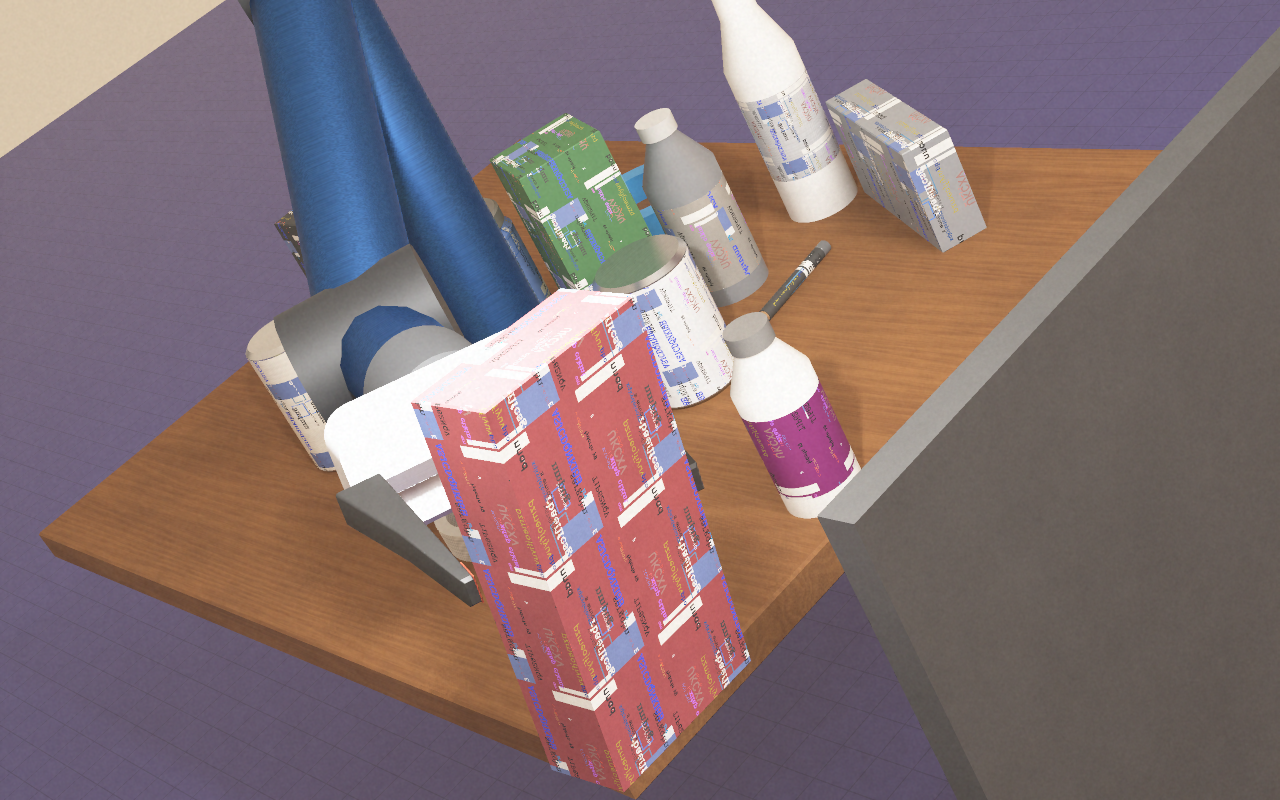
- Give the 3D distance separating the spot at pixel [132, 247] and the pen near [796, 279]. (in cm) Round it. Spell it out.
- three hundred nineteen centimetres
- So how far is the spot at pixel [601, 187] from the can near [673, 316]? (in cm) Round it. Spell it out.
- twelve centimetres
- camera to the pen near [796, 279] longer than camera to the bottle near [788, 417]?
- yes
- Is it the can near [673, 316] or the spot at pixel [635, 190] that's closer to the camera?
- the can near [673, 316]
